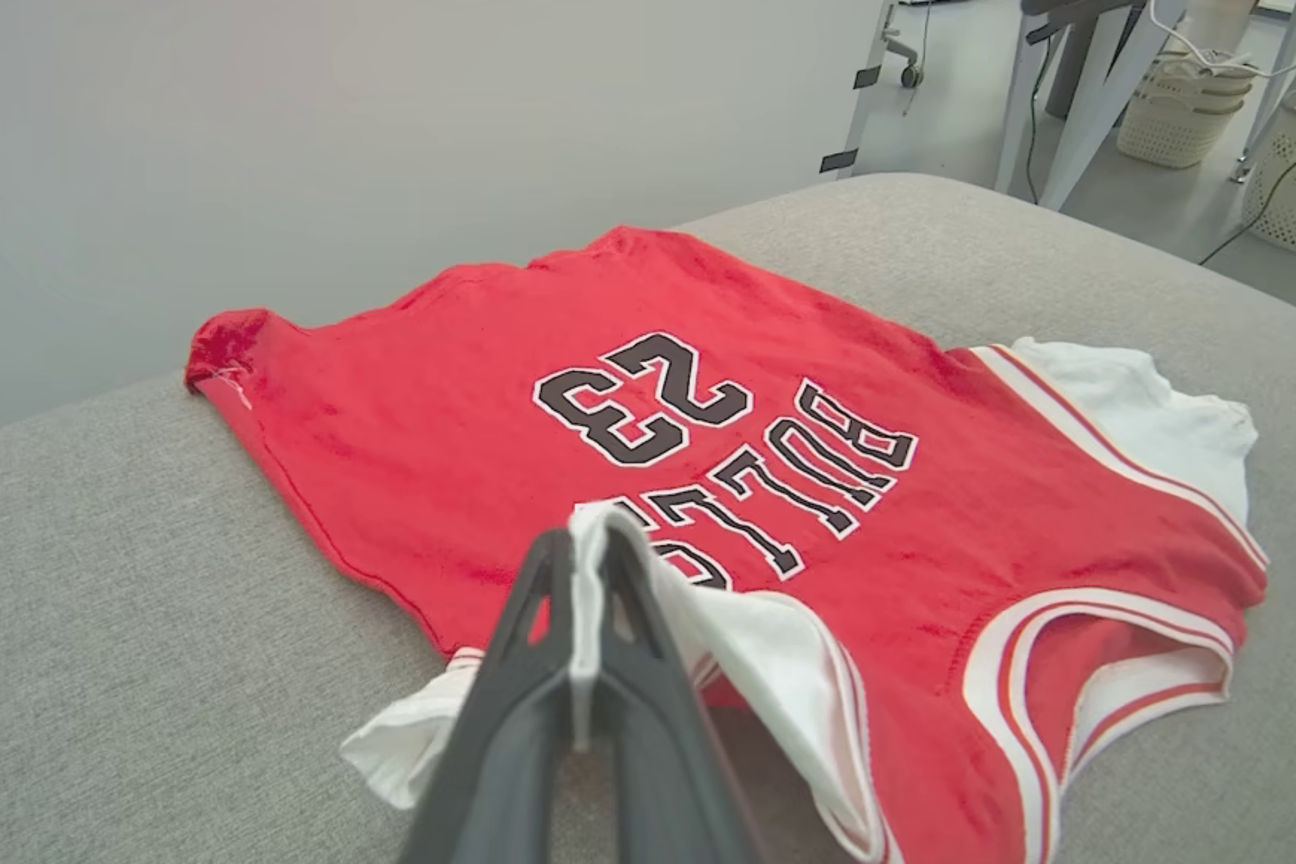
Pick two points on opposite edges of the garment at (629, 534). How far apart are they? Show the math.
Physical span ≈ 39.1 cm
Edge pixels: (252, 453), (1230, 665)
Span in pixels = sqrt((1230 - 252)^2 + (665 - 453)^2) = 1001 px
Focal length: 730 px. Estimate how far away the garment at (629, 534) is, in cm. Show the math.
Distance from the camera = focal length * physical span / span in pixels = 730 * 39.1 / 1001 = 28.5 cm
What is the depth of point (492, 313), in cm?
41.5
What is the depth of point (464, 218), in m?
0.67
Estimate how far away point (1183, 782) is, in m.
0.23
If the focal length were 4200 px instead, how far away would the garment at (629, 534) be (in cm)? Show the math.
Distance from the camera = focal length * physical span / span in pixels = 4200 * 39.1 / 1001 = 164.1 cm
